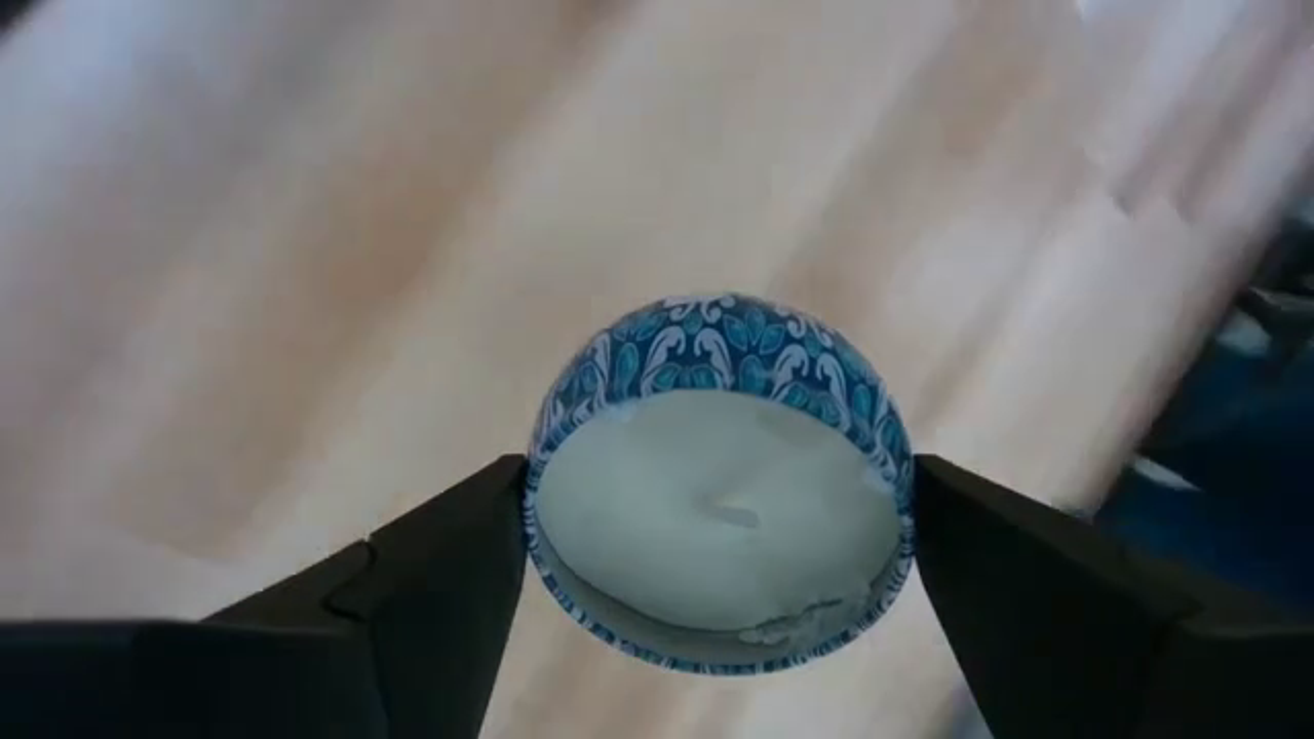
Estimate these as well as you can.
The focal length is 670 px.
From the image, the width of the blue-patterned tealight is estimated at 5 cm.
The blue-patterned tealight appears at a camera distance of 10 cm.
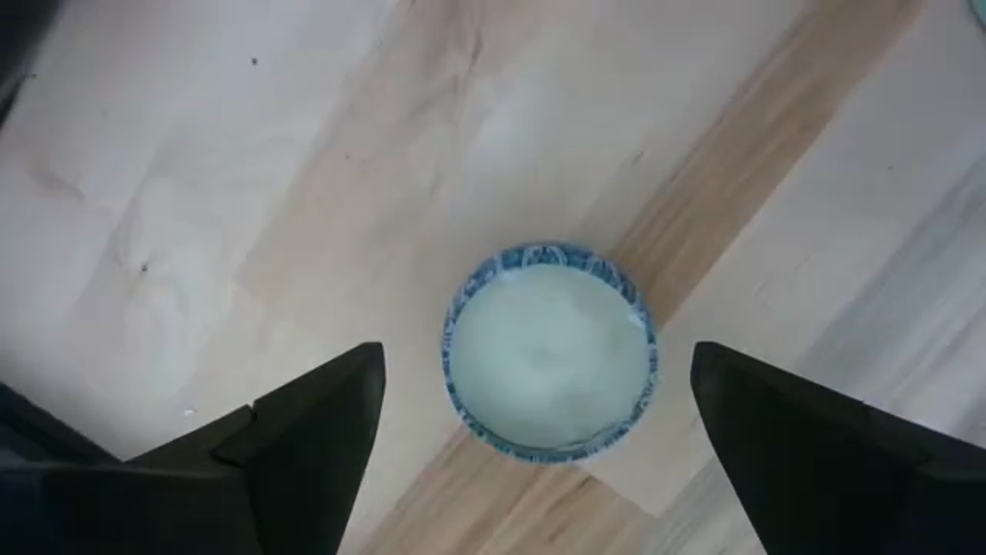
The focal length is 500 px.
From the image, the width of the small blue-rimmed white candle cup is estimated at 6 cm.
The small blue-rimmed white candle cup appears at a camera distance of 15 cm.
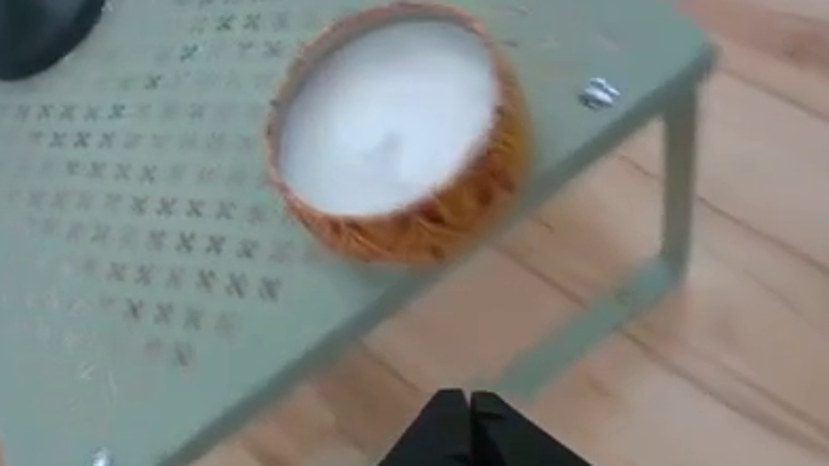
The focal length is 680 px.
From the image, the width of the orange-brown cup is estimated at 7 cm.
The orange-brown cup appears at a camera distance of 16 cm.
